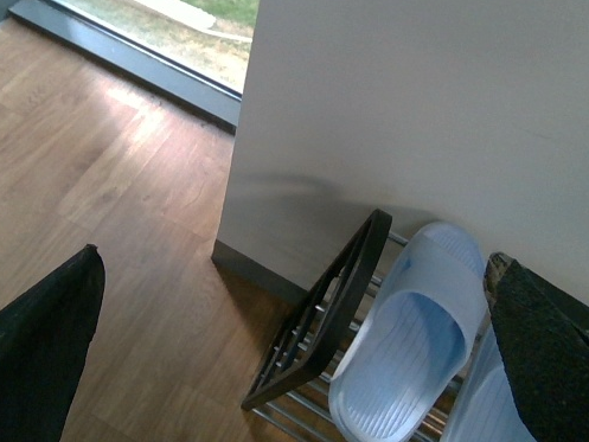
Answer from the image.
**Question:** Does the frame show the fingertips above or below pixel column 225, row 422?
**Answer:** above

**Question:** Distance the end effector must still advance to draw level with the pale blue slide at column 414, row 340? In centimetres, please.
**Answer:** 21.9 cm

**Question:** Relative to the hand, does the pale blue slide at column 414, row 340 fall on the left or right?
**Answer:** right

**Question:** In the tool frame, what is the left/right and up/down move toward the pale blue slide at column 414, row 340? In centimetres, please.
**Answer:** 14.5 cm to the right / 29.2 cm down

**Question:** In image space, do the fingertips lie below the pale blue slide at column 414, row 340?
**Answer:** no

